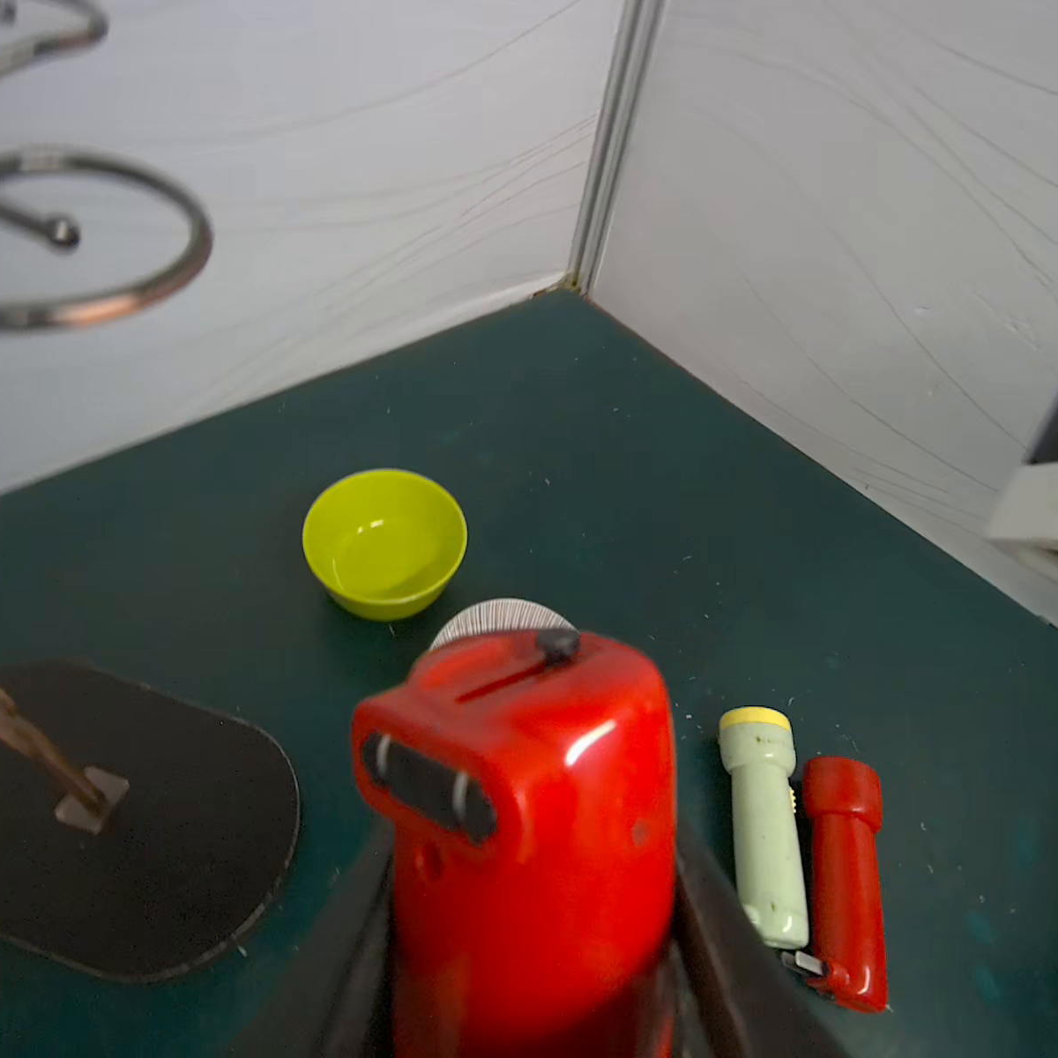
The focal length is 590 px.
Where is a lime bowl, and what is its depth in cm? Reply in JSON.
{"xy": [383, 526], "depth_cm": 46.4}
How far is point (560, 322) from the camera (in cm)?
72.8
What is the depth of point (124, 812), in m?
0.312
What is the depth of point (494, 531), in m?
0.503
